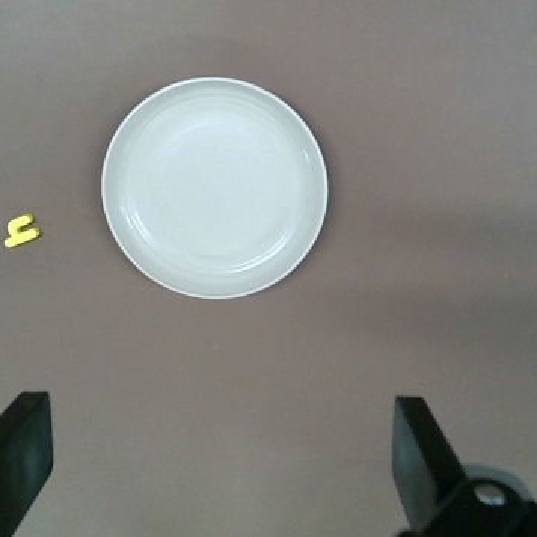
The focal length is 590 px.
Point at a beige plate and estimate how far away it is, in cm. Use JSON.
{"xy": [214, 187], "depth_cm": 53.2}
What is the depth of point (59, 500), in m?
0.613
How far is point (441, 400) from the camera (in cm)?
57.8
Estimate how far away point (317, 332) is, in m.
0.566
